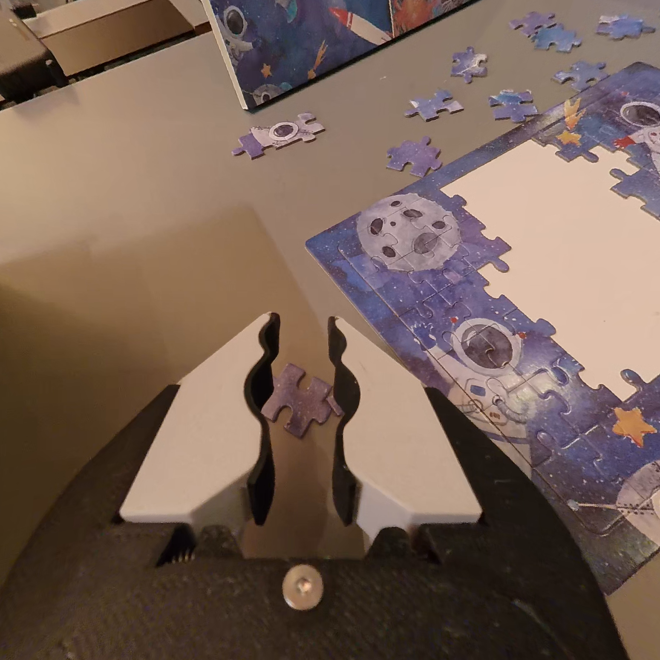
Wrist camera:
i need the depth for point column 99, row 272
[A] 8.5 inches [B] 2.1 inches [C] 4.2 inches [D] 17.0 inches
[A]
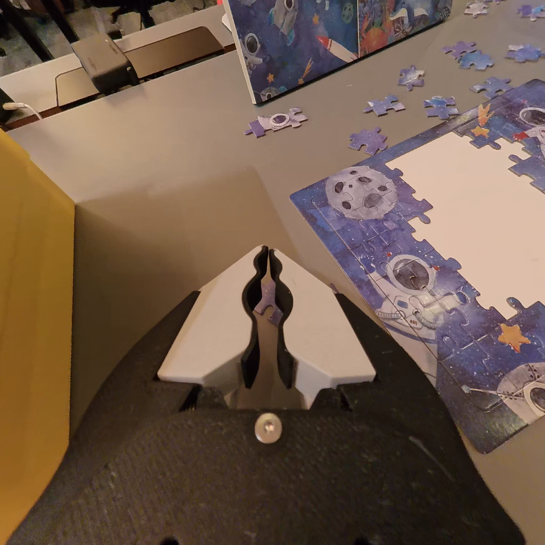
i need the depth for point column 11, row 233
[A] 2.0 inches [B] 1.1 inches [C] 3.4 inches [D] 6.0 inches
[D]
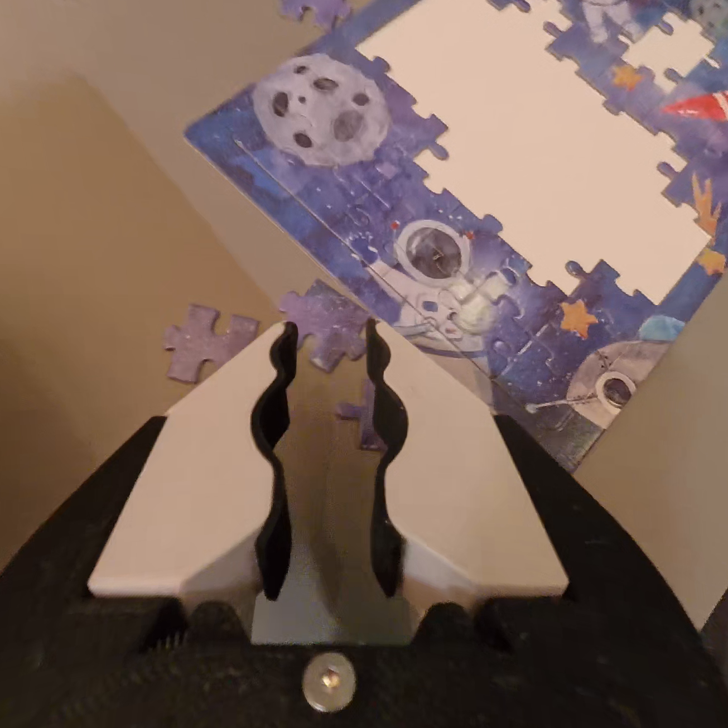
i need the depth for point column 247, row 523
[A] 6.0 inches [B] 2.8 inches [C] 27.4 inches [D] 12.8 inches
[B]
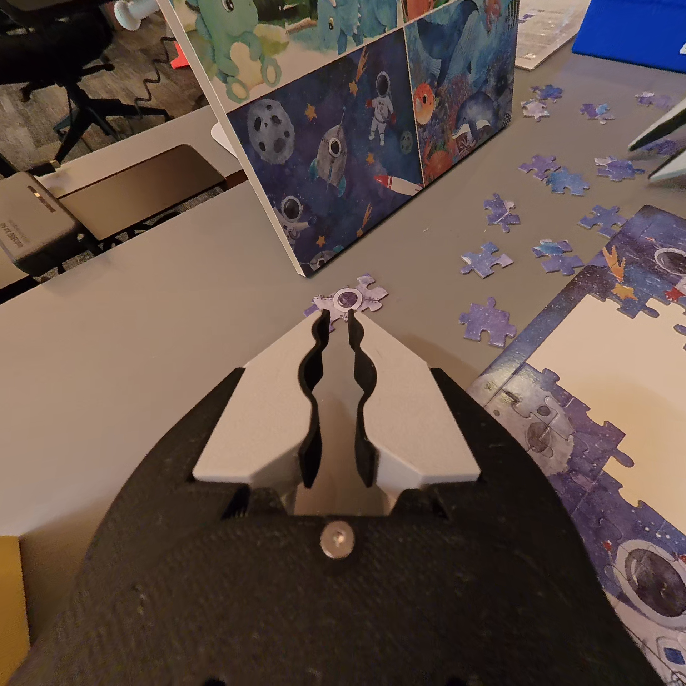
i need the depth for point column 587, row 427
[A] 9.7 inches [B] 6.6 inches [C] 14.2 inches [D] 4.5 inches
[B]
